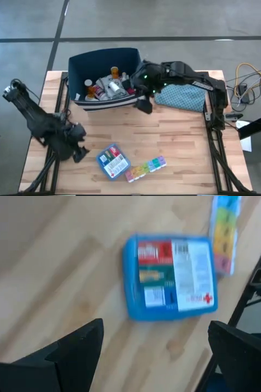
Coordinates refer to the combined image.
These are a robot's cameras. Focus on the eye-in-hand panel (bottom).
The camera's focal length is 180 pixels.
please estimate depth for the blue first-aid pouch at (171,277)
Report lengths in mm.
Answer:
299 millimeters.
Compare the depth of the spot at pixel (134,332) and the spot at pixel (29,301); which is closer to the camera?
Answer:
The spot at pixel (29,301).
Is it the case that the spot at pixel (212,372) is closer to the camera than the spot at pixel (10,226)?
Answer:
No.
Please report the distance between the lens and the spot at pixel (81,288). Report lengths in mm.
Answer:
295 millimeters.
